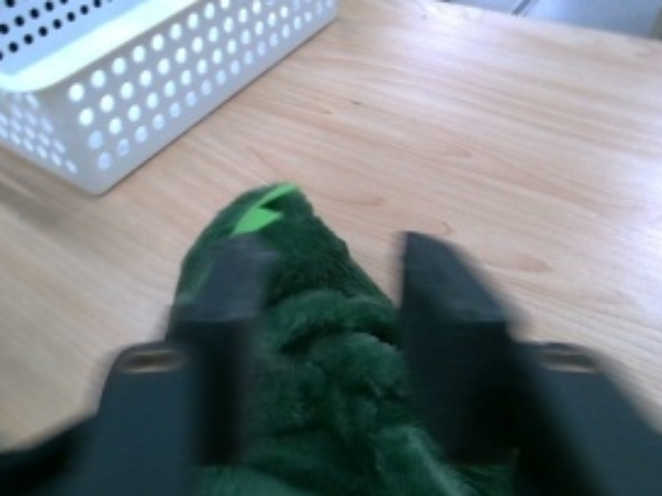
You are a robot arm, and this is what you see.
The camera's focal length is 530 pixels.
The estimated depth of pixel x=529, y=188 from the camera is 30.4 centimetres.
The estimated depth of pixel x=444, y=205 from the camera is 29.8 centimetres.
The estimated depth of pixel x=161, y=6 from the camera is 49.8 centimetres.
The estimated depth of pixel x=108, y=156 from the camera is 30.8 centimetres.
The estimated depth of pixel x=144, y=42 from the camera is 29.8 centimetres.
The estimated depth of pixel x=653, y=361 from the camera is 23.1 centimetres.
